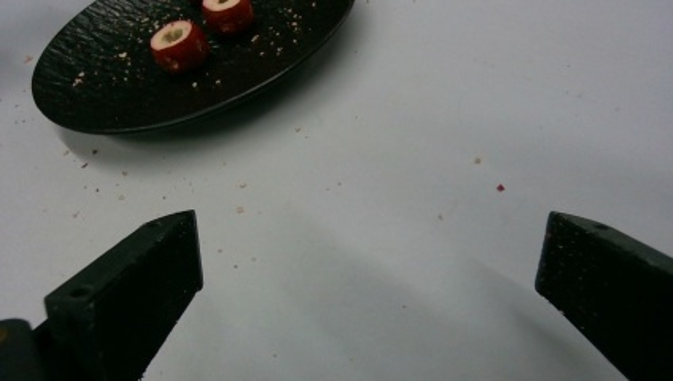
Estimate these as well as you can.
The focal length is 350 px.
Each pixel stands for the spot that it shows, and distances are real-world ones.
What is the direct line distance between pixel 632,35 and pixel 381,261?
About 6.6 in
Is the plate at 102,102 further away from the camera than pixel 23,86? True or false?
False
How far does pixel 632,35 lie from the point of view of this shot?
About 6.6 in
